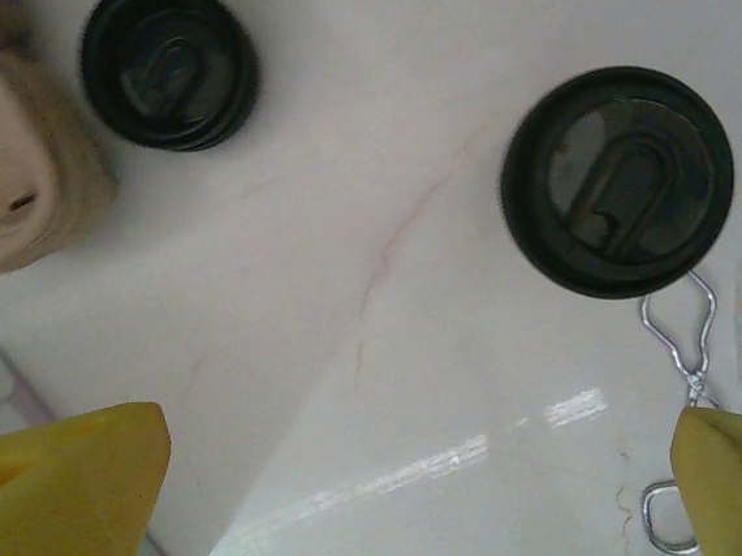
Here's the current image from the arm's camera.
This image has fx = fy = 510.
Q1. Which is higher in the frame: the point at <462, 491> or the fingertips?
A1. the fingertips

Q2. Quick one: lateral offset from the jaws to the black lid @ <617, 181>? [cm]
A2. right by 7.1

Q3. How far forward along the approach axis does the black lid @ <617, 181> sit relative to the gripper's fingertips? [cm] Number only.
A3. 10.7

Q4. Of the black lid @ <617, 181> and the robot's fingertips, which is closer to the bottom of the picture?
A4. the robot's fingertips

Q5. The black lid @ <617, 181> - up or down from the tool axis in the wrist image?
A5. up

